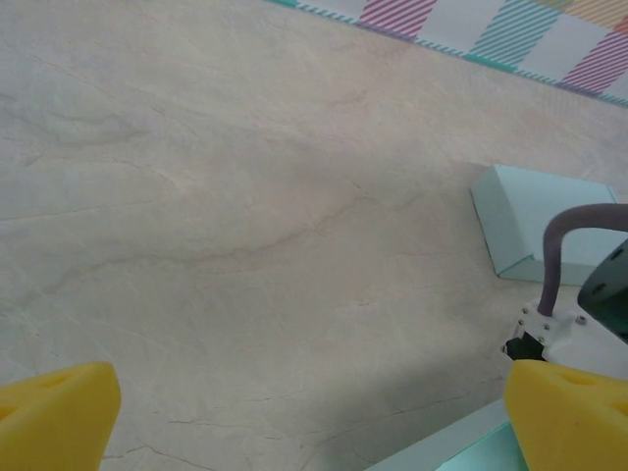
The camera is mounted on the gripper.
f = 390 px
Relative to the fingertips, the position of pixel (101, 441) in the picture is lower.
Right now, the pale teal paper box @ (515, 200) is 329 mm from the gripper tips.
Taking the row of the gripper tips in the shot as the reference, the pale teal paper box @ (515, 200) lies above it.
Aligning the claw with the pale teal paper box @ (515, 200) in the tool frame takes 191 mm to the right and 52 mm down.
